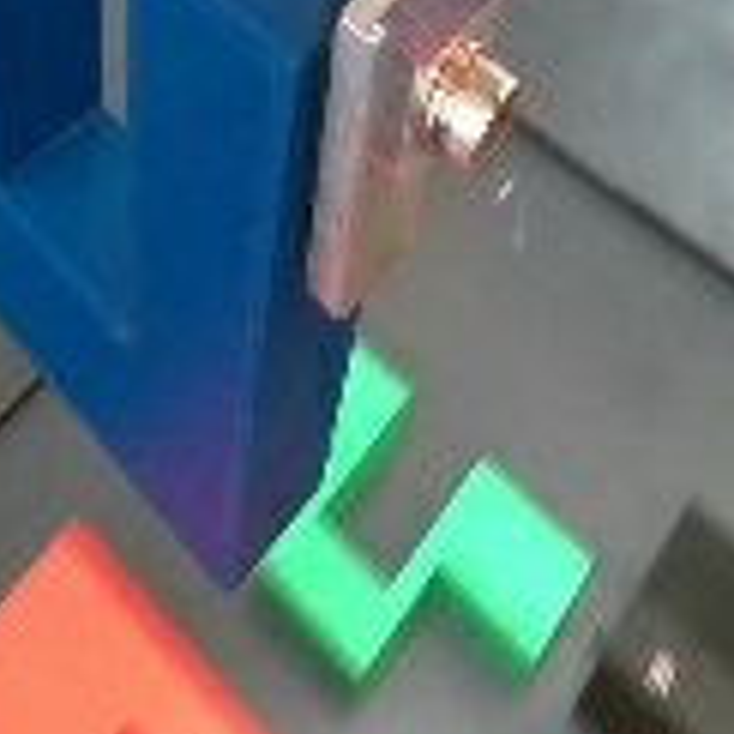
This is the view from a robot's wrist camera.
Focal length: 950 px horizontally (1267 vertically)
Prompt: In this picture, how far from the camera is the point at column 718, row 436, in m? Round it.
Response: About 0.52 m from the camera.

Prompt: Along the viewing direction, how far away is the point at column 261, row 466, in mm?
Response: About 178 mm from the camera.

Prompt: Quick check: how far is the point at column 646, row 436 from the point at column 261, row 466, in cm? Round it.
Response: Around 38 cm.

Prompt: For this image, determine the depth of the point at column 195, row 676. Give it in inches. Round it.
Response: 14 in.

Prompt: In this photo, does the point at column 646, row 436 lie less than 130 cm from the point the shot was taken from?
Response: Yes

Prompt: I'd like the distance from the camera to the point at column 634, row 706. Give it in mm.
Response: It's about 405 mm away.

